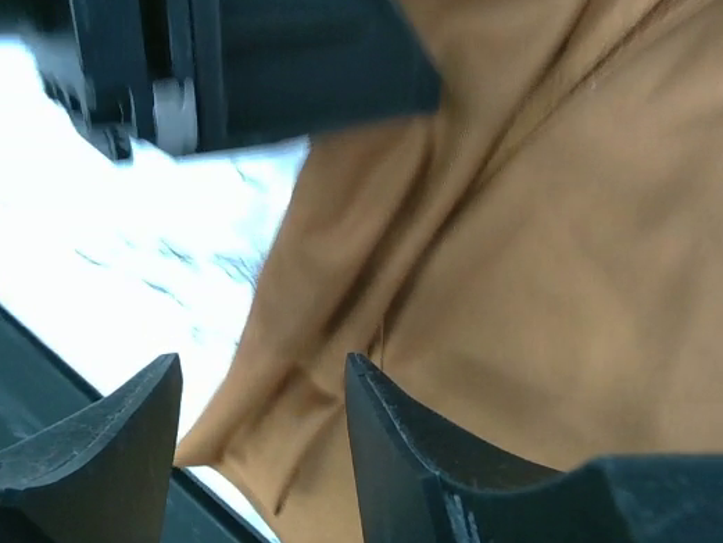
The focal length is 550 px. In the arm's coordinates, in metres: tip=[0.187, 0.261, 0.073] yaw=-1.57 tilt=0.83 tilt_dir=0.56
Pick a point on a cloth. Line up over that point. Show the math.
Cloth: pixel (516, 247)
Going straight down, the gripper lands at: (354, 319)
Gap right in the image: about 0.055 m
Gap up in the image: about 0.029 m
Image right, in the arm's axes = (cos(yaw), sin(yaw)) = (cos(-1.57), sin(-1.57)) = (0.001, -1.000)
Image up, in the arm's axes = (-sin(yaw), cos(yaw)) = (1.000, 0.001)
Move = gap right * image right + gap up * image up = 0.055 * (0.001, -1.000) + 0.029 * (1.000, 0.001) = (0.029, -0.055) m
Goal = tip + move = (0.187, 0.261) + (0.029, -0.055) = (0.216, 0.206) m
Length of the move = sqrt(0.029^2 + (-0.055)^2) = 0.062 m
Lined up before moving (within 0.02 m)? 0.062 >= 0.02, so no
